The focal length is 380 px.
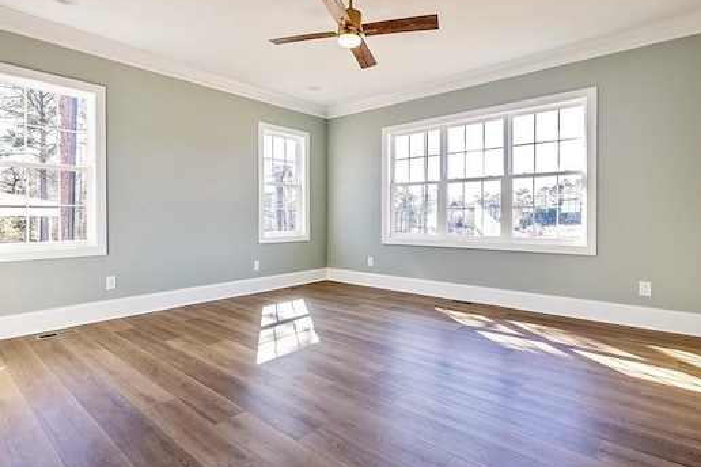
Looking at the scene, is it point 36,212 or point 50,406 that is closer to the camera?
point 50,406

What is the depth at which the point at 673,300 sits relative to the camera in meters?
3.56

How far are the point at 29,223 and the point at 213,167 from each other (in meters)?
1.97

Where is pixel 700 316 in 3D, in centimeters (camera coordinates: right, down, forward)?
(309, 74, 342)

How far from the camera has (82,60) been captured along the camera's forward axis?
12.2 ft

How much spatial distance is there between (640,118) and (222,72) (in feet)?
14.8

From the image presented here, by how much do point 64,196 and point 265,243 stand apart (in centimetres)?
243

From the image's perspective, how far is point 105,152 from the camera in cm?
388

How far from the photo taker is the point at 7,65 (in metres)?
3.29

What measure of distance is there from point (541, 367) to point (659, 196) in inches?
85.9

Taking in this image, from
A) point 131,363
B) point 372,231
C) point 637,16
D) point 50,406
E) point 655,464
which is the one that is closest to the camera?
point 655,464

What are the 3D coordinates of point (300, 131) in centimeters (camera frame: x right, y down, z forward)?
(-77, -159, 595)

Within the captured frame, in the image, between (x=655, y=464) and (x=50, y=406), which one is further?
(x=50, y=406)

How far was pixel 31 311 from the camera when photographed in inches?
137

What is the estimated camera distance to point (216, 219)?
16.1 feet

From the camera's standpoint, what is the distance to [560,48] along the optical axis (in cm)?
397

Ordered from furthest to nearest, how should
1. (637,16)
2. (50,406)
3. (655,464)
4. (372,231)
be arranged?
1. (372,231)
2. (637,16)
3. (50,406)
4. (655,464)

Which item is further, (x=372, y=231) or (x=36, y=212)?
(x=372, y=231)

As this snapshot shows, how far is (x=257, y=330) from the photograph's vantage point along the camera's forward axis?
361 cm

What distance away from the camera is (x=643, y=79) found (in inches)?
144

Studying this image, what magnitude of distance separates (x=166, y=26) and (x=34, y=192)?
6.42ft

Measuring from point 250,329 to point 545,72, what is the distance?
13.5 ft

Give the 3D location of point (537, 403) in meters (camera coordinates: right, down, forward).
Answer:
(1.06, 0.97, 2.20)
